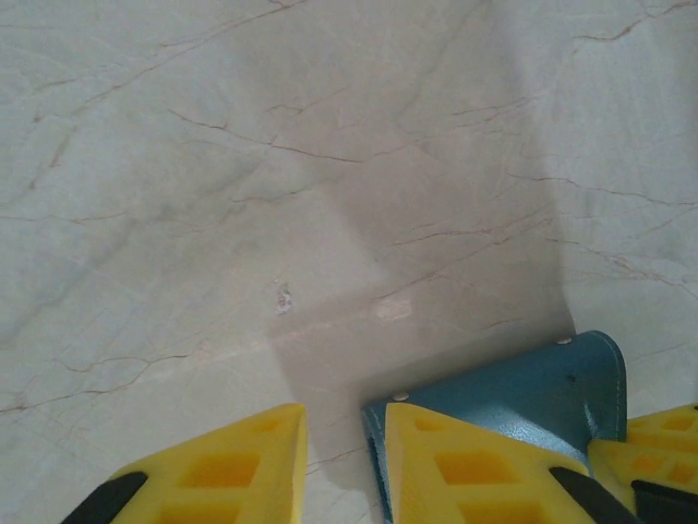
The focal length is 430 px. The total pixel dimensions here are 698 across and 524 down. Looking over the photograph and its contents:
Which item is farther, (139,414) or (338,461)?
(338,461)

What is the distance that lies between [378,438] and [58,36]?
162mm

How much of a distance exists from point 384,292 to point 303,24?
9.2 centimetres

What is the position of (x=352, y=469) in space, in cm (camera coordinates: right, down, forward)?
(0.4, 8.5, 17.6)

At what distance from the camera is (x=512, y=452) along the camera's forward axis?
6.7cm

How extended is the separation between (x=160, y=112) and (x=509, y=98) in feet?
0.38

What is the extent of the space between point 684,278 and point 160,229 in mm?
227

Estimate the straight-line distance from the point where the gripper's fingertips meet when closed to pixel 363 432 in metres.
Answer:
0.09

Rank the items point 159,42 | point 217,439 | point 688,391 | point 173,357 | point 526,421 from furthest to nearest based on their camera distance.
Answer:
point 688,391 > point 526,421 > point 173,357 > point 159,42 > point 217,439

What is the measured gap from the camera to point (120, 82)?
0.392 feet

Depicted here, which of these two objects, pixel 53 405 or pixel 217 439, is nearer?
pixel 217 439

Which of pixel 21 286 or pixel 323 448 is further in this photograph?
pixel 323 448

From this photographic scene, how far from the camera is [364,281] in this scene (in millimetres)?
155

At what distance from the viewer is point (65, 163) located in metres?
0.12

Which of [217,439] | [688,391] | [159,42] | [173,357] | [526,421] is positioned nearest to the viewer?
[217,439]

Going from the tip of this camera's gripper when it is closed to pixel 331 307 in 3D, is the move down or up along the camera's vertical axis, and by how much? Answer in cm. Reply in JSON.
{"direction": "up", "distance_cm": 1.9}

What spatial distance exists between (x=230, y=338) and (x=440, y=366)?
0.275ft

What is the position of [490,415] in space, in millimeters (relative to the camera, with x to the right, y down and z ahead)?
(55, 57, 160)

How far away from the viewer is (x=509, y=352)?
18.1 cm

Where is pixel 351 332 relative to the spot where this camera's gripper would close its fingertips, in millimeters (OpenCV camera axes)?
(3, -10, 66)

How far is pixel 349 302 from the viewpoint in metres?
0.16

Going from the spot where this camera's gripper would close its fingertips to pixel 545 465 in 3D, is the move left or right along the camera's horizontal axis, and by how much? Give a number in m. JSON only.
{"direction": "right", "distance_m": 0.029}

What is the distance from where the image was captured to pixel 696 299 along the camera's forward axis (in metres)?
0.20

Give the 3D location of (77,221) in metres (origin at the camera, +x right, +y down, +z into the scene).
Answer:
(-0.078, -0.013, 0.126)

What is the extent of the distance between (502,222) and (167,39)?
0.421 ft

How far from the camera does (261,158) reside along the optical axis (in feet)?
0.44

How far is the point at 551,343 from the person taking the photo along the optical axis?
0.19 meters
